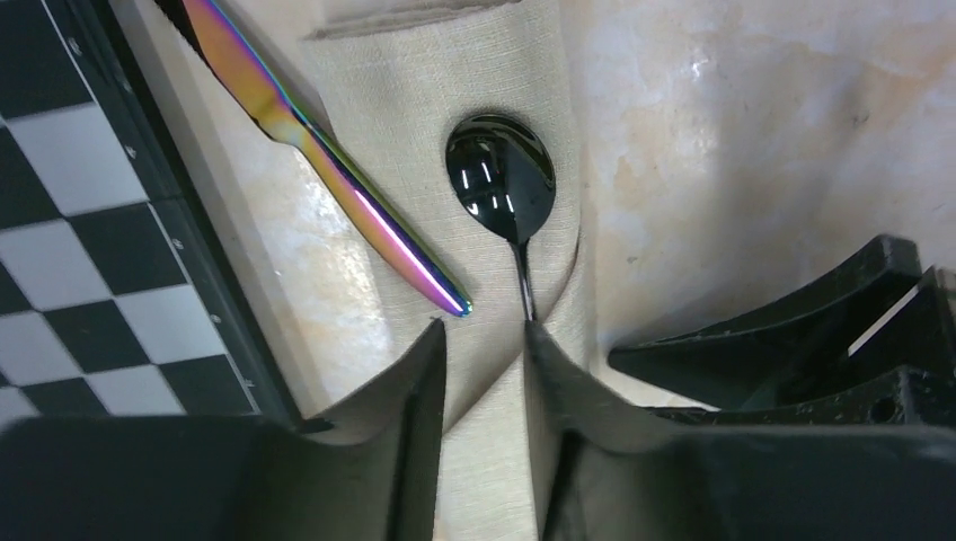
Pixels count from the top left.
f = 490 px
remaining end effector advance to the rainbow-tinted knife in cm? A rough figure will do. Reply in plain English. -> I'd say 8 cm.
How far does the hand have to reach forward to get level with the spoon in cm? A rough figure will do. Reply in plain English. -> 6 cm from the fingertips.
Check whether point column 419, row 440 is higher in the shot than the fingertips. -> No.
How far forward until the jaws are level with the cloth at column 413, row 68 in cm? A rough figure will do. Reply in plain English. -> 8 cm along the approach axis.
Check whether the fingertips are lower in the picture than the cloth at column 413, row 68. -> Yes.
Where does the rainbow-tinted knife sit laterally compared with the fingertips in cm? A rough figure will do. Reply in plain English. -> 8 cm left.
